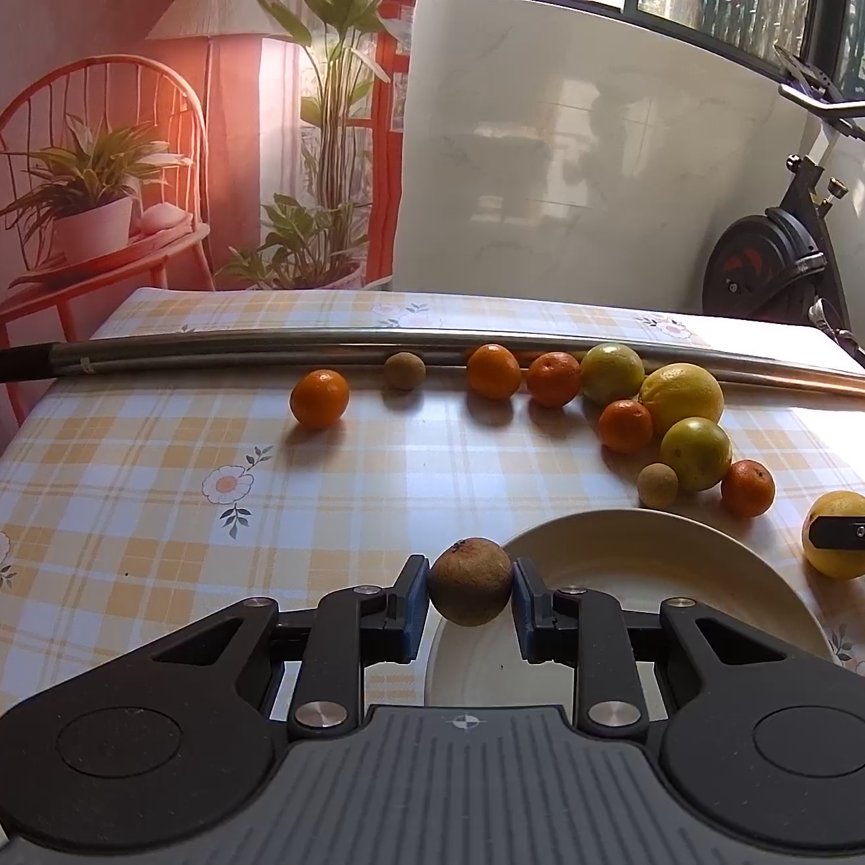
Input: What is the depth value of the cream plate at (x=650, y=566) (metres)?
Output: That's 0.243 m.
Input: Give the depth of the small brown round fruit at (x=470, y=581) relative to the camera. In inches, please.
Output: 5.4 in or so.
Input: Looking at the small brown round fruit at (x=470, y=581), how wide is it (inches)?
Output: 1.0 in or so.
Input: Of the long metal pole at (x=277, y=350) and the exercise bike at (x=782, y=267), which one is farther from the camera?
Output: That's the exercise bike.
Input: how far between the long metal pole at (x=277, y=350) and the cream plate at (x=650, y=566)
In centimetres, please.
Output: 28.7 cm
